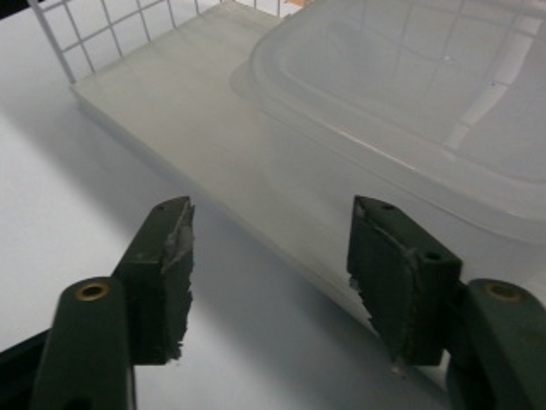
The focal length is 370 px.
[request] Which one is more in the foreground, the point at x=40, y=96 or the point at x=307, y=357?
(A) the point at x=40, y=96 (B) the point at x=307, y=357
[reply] (B) the point at x=307, y=357
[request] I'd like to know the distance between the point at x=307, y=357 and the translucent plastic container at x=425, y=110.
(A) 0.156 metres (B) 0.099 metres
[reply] (A) 0.156 metres
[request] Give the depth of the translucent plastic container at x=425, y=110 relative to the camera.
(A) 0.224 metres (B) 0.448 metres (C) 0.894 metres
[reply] (A) 0.224 metres
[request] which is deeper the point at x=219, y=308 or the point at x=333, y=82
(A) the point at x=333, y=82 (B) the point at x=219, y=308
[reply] (A) the point at x=333, y=82
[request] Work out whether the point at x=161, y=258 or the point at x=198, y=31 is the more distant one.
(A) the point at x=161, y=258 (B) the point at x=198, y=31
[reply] (B) the point at x=198, y=31
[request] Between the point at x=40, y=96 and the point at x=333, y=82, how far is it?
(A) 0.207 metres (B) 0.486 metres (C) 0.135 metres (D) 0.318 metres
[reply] (A) 0.207 metres
